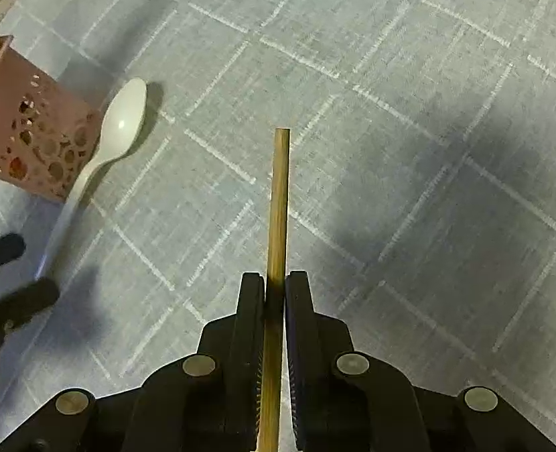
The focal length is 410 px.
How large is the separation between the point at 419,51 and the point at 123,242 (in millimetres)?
202

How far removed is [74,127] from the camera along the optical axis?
9.28 inches

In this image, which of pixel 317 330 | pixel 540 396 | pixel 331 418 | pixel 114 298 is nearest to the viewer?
pixel 331 418

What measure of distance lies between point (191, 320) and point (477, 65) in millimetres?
204

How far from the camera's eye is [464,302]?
173 millimetres

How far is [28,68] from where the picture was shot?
18.8 cm

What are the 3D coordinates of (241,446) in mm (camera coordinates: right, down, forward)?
(-7, 41, 69)

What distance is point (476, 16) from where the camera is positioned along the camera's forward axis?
0.631ft

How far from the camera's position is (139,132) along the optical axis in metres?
0.246

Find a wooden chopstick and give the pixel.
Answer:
[279, 190]

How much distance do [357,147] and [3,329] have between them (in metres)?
0.205

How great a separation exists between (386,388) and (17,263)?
28.8 centimetres

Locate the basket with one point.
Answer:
[25, 130]

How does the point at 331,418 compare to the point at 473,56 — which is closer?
the point at 331,418

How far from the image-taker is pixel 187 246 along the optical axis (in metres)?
0.221

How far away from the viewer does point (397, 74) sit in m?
0.202

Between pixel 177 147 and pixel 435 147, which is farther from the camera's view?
pixel 177 147

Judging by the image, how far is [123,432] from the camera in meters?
0.067

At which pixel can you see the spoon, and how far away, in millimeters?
(120, 130), 247 millimeters

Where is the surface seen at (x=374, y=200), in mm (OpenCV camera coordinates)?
(47, -12, 195)
